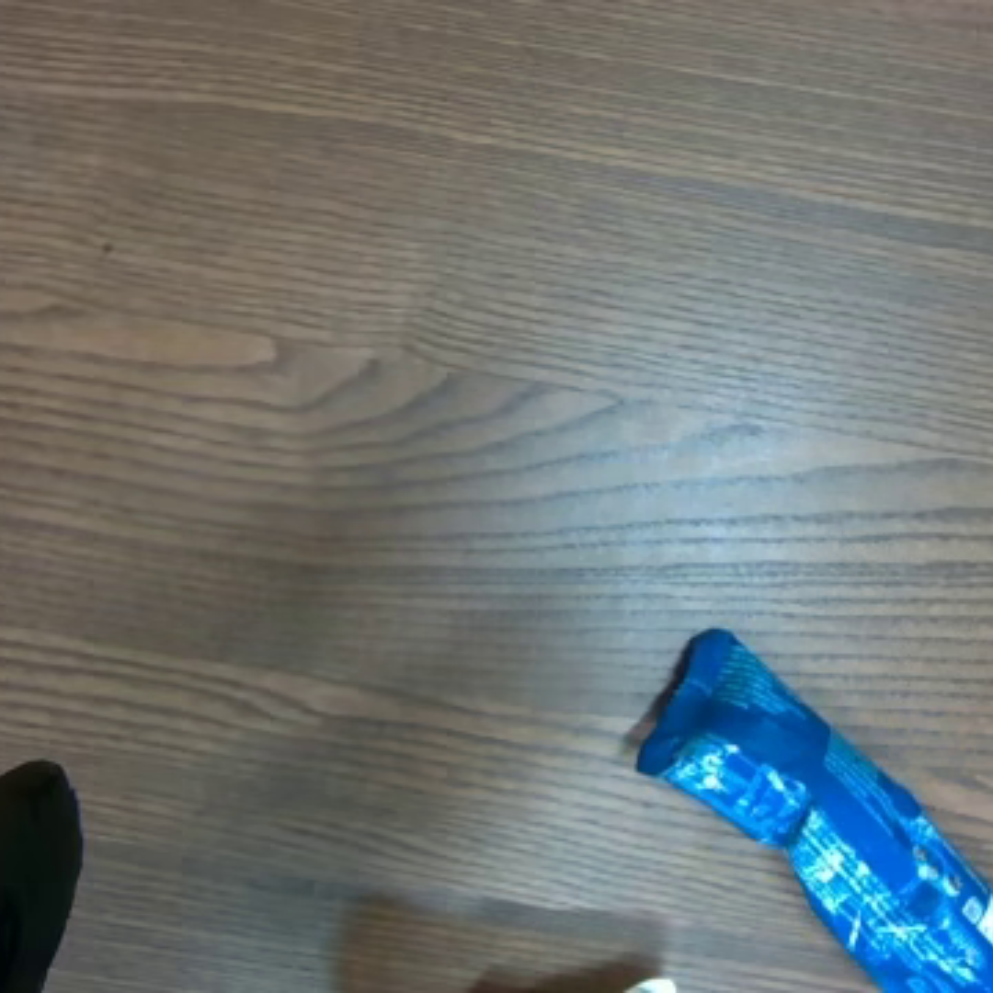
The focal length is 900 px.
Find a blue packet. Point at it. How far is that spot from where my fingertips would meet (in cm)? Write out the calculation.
Where the fingertips would meet: at (528, 817), depth ≈ 9.5 cm
Blue packet: at (740, 746), depth ≈ 30.7 cm
Ahead = object depth - fingertip depth = 30.7 - 9.5 = 21.2 cm
Right of the fingertips ≈ 7.1 cm
Down from the fingertips ≈ 5.1 cm
Distance = sqrt(ahead^2 + right^2 + down^2) = sqrt(21.2^2 + 7.1^2 + 5.1^2) = 22.9 cm
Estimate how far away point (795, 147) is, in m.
0.352
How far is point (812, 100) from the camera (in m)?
0.354
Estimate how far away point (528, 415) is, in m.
0.342
